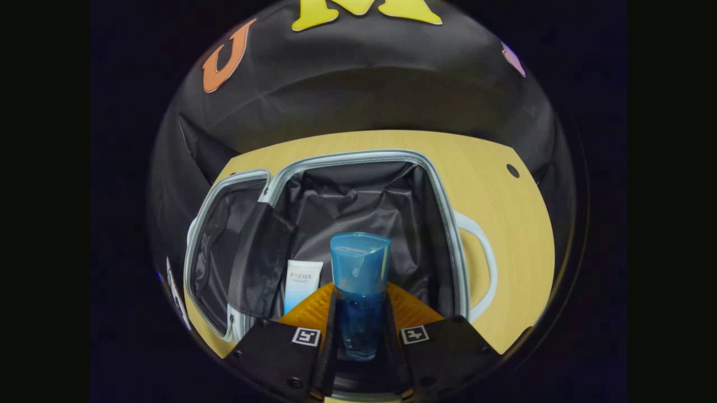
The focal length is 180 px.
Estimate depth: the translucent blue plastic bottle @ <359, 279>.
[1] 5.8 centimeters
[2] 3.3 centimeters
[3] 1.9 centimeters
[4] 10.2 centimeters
4
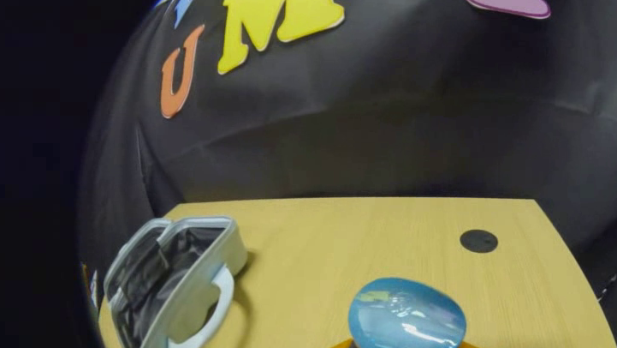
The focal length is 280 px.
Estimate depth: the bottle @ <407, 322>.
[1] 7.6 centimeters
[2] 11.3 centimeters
1
